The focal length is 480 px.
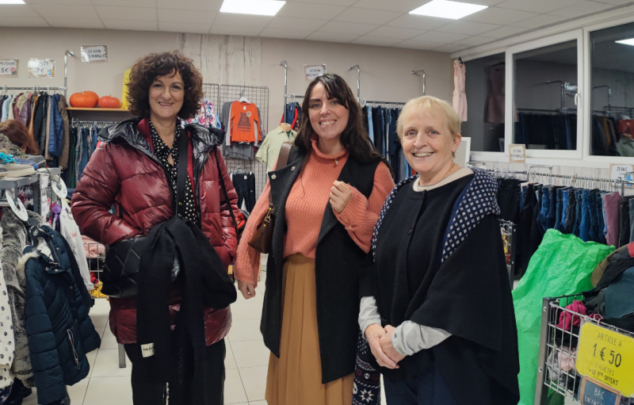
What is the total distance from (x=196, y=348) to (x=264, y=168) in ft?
16.5

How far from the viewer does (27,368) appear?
1.83 meters

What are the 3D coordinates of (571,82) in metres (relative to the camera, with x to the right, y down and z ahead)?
(2.82, -1.32, 5.32)

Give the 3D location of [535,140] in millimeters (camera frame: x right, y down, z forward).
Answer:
(2664, -754, 5879)

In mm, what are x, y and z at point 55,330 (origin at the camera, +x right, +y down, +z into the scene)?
(-1007, 491, 1853)

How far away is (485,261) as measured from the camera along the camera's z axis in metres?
1.26

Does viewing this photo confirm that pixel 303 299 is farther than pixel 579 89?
No

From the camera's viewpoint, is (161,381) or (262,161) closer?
(161,381)

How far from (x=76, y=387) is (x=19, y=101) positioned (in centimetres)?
391

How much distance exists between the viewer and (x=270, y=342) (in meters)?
1.76

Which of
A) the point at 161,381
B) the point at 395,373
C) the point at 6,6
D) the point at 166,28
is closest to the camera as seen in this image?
the point at 395,373

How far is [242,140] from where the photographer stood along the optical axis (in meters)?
6.00

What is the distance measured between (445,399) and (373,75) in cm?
614

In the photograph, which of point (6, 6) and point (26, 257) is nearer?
point (26, 257)

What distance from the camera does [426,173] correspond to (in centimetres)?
144

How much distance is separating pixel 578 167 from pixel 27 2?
5.91 meters

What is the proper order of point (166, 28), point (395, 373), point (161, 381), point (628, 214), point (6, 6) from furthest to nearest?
point (166, 28), point (6, 6), point (628, 214), point (161, 381), point (395, 373)

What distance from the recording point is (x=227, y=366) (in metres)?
3.14

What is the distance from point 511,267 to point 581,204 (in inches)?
36.0

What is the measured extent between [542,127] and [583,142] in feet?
2.25

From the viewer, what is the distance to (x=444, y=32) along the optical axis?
586 cm

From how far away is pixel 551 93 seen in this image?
5.63 m

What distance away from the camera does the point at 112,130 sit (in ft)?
5.48
